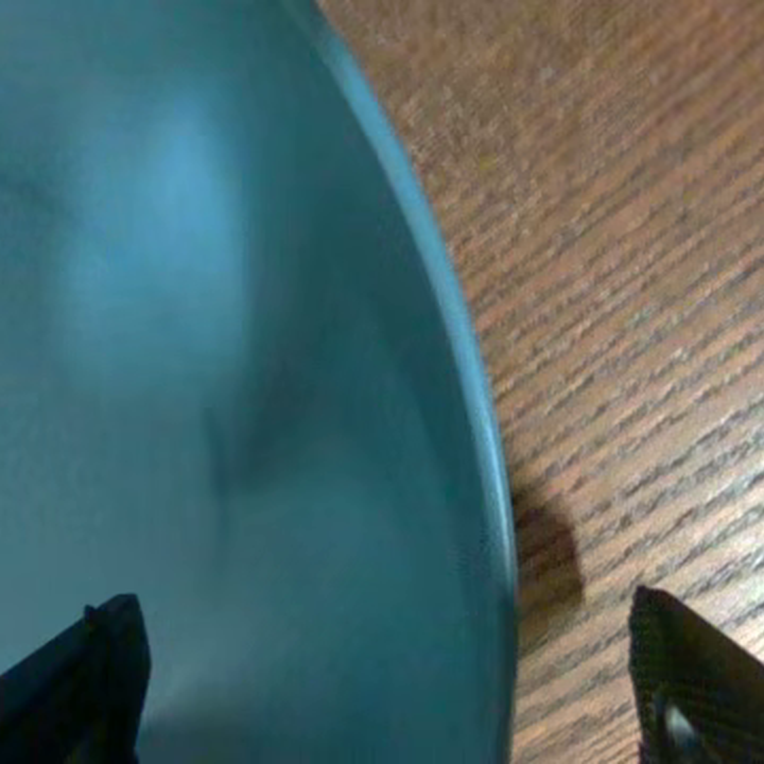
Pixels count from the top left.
Q1. how to center the jaws on the teal bowl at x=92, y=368? left or right, up or down, how much
Answer in centimetres. Count right and down as positive.
A1. [-4.5, -2.7]

Q2. please estimate depth for the teal bowl
Answer in centimetres.
A2. 11.0

